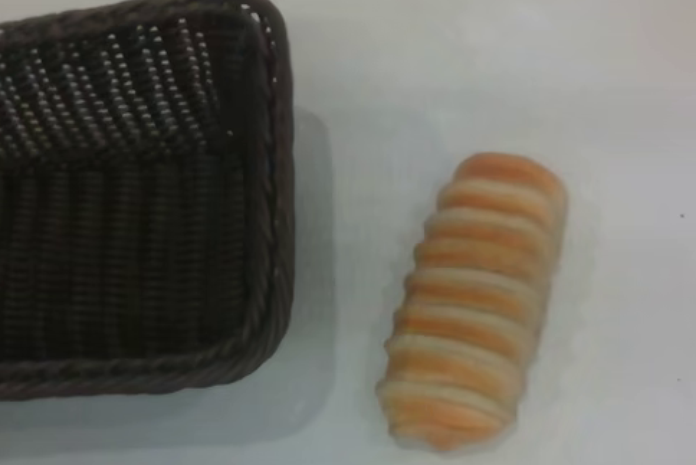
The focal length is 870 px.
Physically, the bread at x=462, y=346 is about 5.6in in length.
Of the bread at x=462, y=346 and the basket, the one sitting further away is the basket.
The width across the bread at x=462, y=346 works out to 2.4in.
